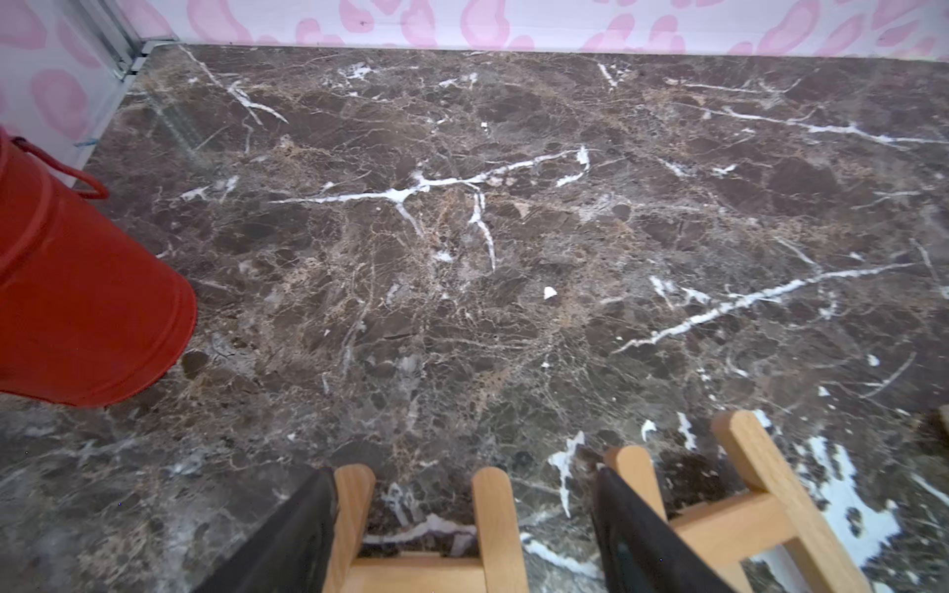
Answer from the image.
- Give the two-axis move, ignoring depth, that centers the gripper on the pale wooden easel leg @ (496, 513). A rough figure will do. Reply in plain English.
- 0.01 metres to the right and 0.07 metres down should do it.
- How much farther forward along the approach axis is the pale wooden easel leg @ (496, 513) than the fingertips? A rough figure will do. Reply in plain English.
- Estimated 0.03 metres.
